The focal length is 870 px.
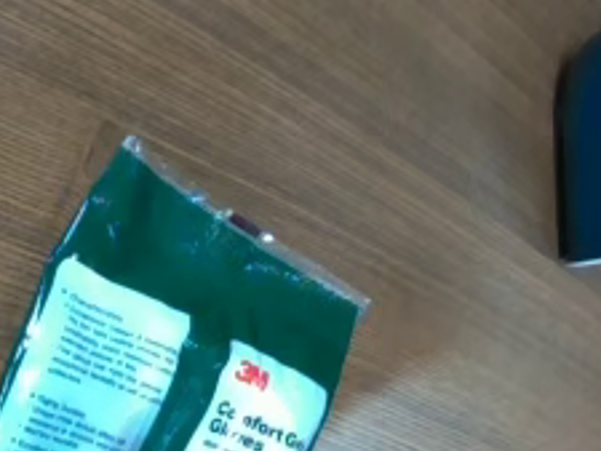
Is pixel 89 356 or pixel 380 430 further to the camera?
pixel 380 430

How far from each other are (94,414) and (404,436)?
0.165m

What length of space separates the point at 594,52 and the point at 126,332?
27.5cm

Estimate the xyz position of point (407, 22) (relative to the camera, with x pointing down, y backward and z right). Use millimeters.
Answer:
(-87, -387, 45)

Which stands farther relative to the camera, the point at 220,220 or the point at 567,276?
the point at 567,276

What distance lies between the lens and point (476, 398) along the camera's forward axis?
0.424m

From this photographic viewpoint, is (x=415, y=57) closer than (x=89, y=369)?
No

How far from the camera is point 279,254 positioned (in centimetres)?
34.2

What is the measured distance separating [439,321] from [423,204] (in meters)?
0.055

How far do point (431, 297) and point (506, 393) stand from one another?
76 mm

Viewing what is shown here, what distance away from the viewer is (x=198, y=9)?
1.044 ft

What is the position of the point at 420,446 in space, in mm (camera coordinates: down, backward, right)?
(102, -399, 54)

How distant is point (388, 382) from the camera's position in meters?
0.384

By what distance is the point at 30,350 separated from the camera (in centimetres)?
26.6

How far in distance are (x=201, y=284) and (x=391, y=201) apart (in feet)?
0.359

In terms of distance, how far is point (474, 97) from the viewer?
41.6 cm

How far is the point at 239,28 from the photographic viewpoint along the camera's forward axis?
33.0cm

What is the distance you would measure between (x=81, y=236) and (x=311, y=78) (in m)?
0.121

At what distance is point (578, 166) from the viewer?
443mm

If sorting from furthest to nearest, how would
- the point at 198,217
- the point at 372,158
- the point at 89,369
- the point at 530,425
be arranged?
the point at 530,425 → the point at 372,158 → the point at 198,217 → the point at 89,369

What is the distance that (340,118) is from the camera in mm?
363

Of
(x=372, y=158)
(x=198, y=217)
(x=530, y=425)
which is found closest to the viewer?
(x=198, y=217)

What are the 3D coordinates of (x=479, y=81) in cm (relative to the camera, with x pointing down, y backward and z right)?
(-6.7, -41.9, 8.2)
